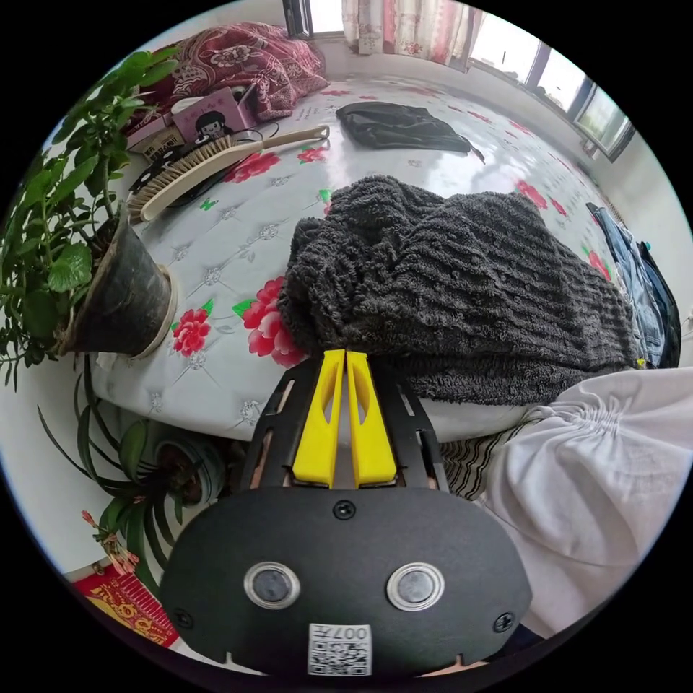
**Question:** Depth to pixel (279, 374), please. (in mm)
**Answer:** 261

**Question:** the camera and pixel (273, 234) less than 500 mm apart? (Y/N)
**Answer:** Y.

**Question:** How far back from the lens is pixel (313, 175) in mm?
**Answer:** 328

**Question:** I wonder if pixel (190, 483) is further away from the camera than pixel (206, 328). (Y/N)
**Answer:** Y.

